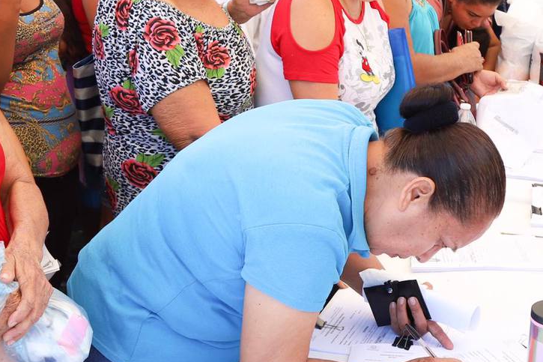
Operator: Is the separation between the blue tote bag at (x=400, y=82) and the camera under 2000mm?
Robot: no
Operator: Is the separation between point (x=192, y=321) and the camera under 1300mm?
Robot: no
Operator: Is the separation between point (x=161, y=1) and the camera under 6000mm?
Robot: yes
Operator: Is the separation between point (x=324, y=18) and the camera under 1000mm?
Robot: no
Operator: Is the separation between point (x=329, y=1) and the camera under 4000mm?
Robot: yes
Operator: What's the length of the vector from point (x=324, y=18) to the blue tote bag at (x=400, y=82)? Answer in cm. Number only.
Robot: 44.9
